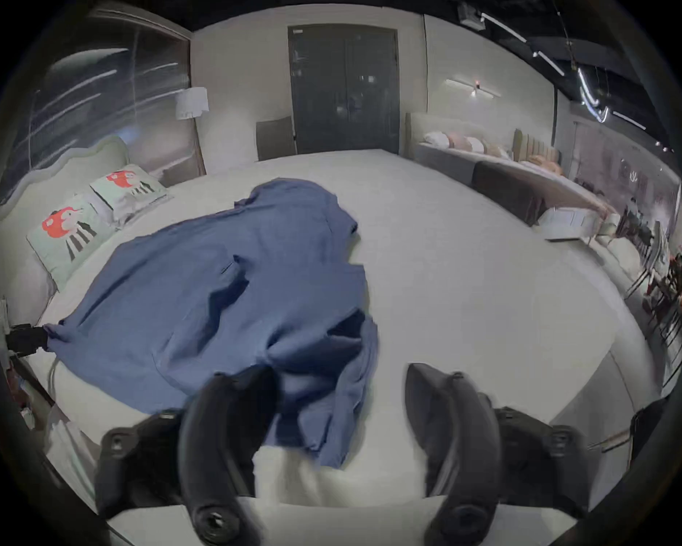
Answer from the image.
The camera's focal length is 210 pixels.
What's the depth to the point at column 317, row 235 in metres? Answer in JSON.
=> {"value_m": 0.29}
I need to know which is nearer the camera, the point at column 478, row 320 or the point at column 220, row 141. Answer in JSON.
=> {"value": "point at column 478, row 320"}
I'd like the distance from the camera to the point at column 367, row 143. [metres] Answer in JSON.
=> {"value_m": 2.53}
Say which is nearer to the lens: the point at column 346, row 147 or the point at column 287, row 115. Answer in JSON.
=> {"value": "point at column 287, row 115"}
